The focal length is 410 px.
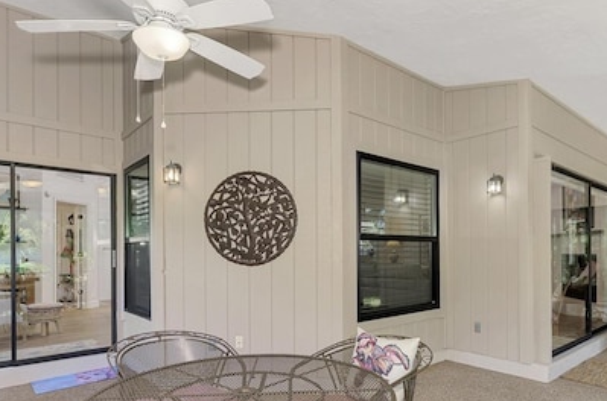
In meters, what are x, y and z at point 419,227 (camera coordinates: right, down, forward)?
(1.32, 0.32, 4.58)

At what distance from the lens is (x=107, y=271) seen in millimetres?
4987

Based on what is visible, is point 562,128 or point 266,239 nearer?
point 266,239

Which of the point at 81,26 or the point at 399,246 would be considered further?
the point at 399,246

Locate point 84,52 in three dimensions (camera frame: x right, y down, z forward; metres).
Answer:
(-2.43, -1.62, 4.90)

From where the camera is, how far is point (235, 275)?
385cm

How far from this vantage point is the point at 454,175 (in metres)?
4.80

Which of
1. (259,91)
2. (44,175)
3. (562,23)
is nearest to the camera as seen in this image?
(562,23)

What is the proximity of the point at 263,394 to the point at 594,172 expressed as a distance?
5.55 m

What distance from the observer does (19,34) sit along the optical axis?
449cm

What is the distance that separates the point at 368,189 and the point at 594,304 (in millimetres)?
3522

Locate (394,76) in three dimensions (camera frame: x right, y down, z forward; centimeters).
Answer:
(97, -128, 442)

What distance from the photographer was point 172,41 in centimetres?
219

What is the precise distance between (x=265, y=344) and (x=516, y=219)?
287 centimetres

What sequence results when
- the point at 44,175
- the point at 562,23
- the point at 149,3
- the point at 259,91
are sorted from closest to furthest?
the point at 149,3 → the point at 562,23 → the point at 259,91 → the point at 44,175

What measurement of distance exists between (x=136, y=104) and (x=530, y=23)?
157 inches

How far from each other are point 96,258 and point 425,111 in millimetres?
4308

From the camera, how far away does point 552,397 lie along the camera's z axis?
134 inches

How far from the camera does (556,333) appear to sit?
420 centimetres

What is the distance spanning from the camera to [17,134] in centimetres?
442

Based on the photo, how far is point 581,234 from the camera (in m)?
4.93

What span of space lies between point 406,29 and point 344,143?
108 cm

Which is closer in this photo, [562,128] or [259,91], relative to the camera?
[259,91]
